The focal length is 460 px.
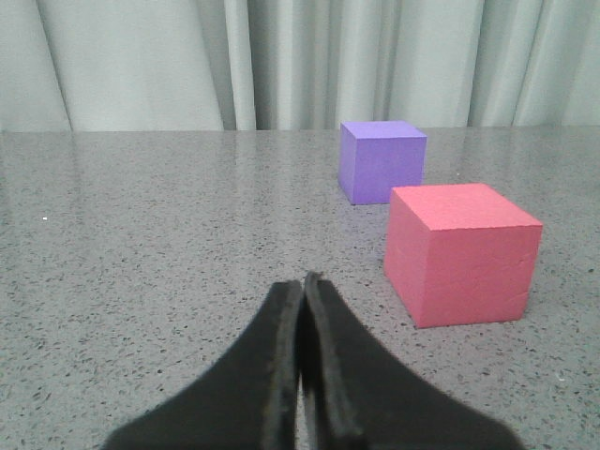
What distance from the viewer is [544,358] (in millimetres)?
227

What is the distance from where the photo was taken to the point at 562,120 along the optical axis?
0.712 metres

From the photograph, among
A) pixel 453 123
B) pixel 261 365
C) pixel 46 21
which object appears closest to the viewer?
pixel 261 365

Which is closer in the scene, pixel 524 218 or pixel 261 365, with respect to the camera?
pixel 261 365

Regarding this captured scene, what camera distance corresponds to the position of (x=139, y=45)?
58.3 cm

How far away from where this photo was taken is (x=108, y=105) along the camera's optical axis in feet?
1.999

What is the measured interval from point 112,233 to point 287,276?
142mm

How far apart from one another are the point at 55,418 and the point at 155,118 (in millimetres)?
486

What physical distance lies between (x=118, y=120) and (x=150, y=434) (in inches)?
24.40

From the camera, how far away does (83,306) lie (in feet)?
0.854

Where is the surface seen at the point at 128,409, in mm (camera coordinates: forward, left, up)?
(195, 72, -86)

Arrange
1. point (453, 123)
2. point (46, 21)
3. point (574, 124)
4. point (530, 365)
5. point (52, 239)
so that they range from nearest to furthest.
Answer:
point (530, 365), point (52, 239), point (46, 21), point (453, 123), point (574, 124)

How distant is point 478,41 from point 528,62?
8.3 cm

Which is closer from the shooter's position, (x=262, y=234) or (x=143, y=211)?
(x=262, y=234)

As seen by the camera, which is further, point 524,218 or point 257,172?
point 257,172

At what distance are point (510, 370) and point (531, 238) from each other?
0.213 ft

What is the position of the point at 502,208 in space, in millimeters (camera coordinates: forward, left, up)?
(247, -108, -2)

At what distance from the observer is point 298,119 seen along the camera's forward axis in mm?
656

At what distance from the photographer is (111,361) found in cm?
22.1

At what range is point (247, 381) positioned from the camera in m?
0.072

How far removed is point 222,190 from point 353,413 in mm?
376

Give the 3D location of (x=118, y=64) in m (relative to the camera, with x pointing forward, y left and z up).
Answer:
(0.590, 0.232, 0.178)

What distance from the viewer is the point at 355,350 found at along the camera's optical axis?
8.2cm
